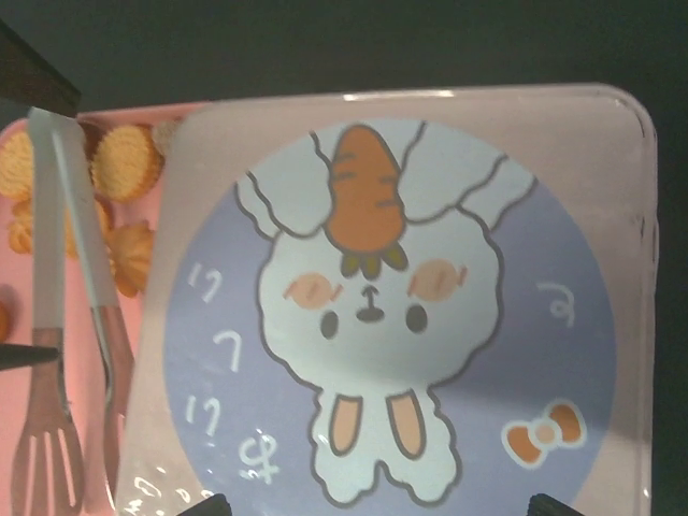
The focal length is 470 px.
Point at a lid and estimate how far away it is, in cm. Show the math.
Location: (393, 368)
Opposite edges: (145, 301), (653, 301)
Size in the image = 653 − 145 = 508 px
Actual size ≈ 18.1 cm
Depth = focal length × actual size ÷ size in the image = 470 × 18.1 ÷ 508 = 16.7 cm
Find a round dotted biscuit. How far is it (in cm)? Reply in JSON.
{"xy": [127, 158], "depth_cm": 27.8}
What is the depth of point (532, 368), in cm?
14.5
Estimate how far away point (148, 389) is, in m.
0.18
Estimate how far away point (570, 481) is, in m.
0.14
